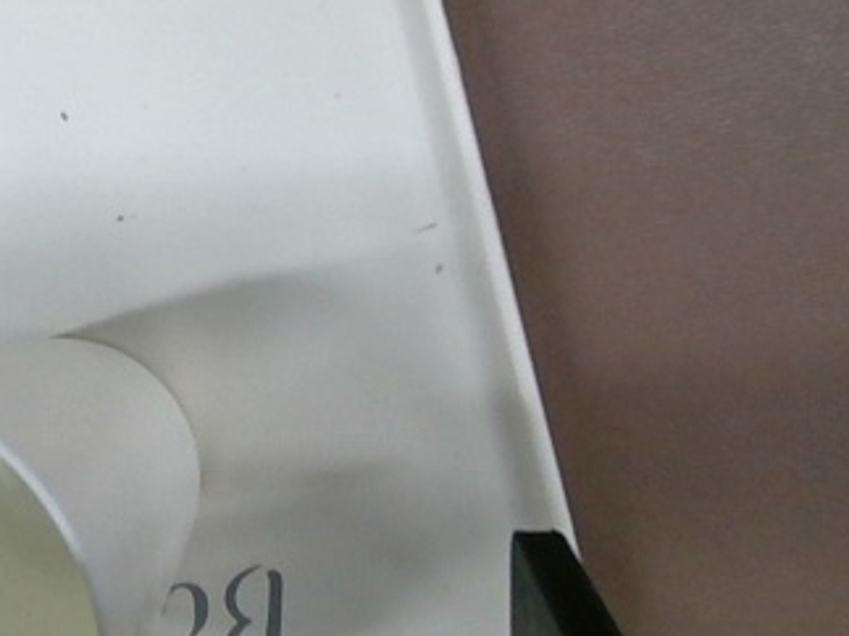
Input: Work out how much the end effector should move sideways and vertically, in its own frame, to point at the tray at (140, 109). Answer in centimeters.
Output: Left by 1.8 centimeters; up by 6.8 centimeters
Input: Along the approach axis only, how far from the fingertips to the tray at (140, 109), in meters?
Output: 0.062 meters
